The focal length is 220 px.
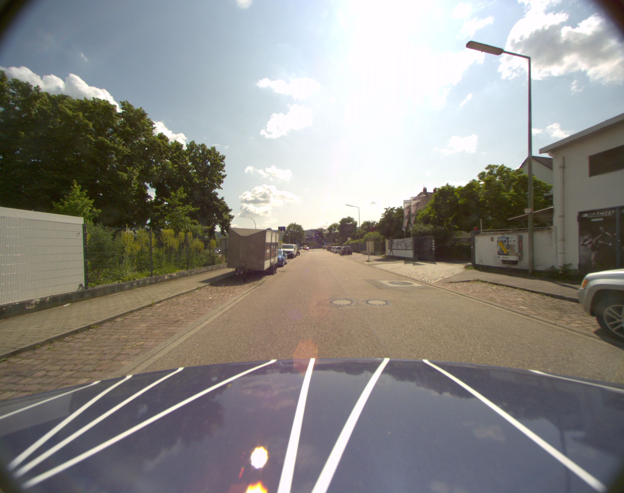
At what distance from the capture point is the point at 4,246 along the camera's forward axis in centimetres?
540

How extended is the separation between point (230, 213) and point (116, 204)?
10.9 metres

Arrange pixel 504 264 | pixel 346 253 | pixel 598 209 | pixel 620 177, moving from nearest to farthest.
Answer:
pixel 620 177, pixel 598 209, pixel 504 264, pixel 346 253

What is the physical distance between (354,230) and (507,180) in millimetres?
53928

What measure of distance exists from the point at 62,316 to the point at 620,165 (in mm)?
15092

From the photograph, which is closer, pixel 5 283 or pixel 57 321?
pixel 57 321

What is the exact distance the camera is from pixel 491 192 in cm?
1662

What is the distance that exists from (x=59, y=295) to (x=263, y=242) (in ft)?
23.3

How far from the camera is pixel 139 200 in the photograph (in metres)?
19.1

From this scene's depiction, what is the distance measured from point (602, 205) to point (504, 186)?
51.1 ft

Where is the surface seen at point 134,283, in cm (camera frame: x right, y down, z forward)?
(-749, 143, 918)

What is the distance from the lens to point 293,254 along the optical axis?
2974cm

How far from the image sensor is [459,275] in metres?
10.9

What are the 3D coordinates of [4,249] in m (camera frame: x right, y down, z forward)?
(-7.62, 0.02, 5.41)

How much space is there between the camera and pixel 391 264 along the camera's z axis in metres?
18.0

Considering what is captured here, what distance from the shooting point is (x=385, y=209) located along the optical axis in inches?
957

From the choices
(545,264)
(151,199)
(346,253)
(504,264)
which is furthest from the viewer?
(346,253)

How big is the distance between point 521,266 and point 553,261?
1.27 meters

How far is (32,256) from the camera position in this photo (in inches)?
233

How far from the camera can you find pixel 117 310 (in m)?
5.87

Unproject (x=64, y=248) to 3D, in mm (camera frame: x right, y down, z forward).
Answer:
(-7626, -2, 6720)

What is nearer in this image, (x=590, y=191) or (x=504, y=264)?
(x=590, y=191)

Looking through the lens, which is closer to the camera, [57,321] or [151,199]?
[57,321]
